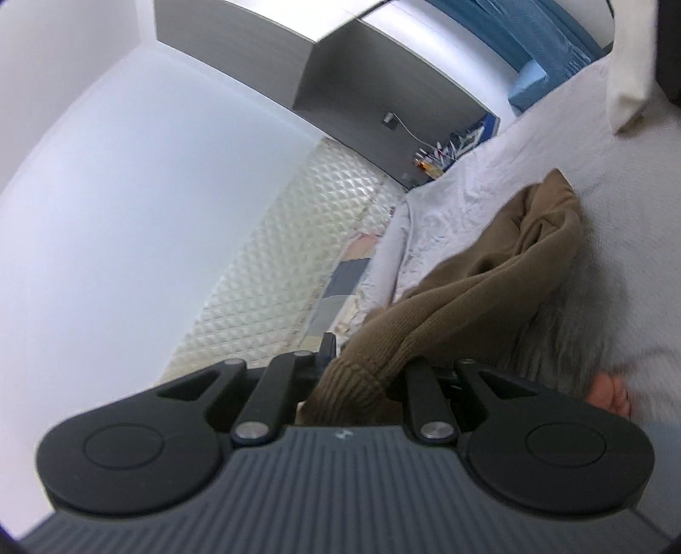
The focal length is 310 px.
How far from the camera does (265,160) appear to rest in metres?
1.438

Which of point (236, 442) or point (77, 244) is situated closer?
point (236, 442)

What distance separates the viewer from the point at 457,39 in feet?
4.842

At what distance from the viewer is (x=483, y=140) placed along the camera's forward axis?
1.252 metres

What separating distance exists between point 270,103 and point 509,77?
144.1 centimetres

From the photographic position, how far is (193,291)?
1.193 m

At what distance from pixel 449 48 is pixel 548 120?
1.175 metres

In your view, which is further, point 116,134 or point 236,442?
point 116,134

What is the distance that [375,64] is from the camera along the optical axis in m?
1.430

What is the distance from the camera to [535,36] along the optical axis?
0.983 m

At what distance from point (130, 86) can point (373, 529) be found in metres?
2.044

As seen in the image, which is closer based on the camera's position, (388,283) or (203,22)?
(388,283)

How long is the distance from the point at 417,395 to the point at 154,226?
1421 millimetres

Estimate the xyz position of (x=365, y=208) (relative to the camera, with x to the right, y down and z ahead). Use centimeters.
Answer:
(9.9, -24.4, 143.0)

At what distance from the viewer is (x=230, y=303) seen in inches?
45.84

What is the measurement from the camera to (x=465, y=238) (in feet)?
2.396

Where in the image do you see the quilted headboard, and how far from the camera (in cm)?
[273, 256], 127.2 cm

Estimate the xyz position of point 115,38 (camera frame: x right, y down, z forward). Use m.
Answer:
(-1.285, -1.259, 1.098)
